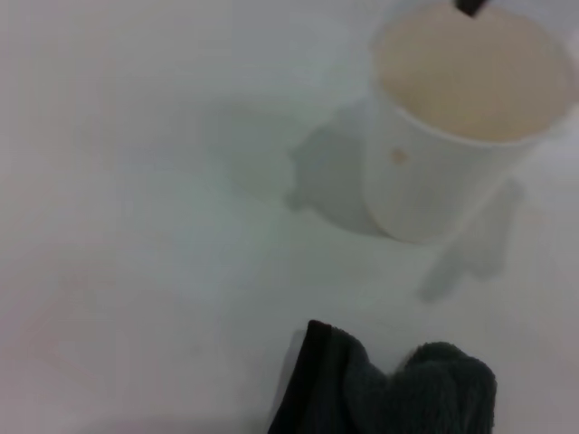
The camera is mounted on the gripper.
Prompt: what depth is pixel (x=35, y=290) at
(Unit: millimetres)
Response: Its depth is about 230 mm.

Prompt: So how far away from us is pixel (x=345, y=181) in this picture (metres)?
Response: It's 0.263 m away.

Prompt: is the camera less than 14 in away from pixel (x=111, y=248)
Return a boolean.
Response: true

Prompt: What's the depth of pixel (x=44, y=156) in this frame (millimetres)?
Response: 264 mm from the camera.

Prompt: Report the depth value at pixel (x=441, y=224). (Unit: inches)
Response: Looks like 9.2 in.

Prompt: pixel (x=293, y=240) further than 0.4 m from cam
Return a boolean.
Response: false

